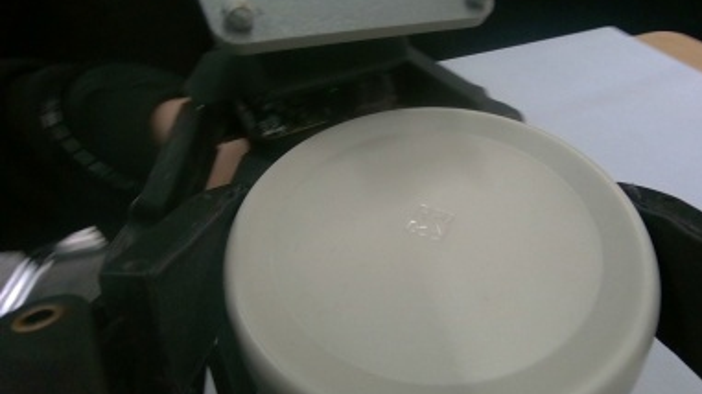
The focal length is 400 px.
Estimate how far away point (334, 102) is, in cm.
13.7
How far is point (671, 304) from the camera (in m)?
0.074
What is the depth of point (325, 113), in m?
0.135
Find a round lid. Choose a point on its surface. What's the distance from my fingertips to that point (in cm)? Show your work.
Where the fingertips would meet: at (421, 209), depth ≈ 11.2 cm
Round lid: at (441, 264), depth ≈ 7.1 cm
Forward = object depth - fingertip depth = 7.1 - 11.2 = -4.1 cm
Right of the fingertips ≈ 0.0 cm
Down from the fingertips ≈ 0.7 cm
Distance = √(forward² + right² + down²) = √((-4.1)² + 0.0² + 0.7²) = 4.2 cm
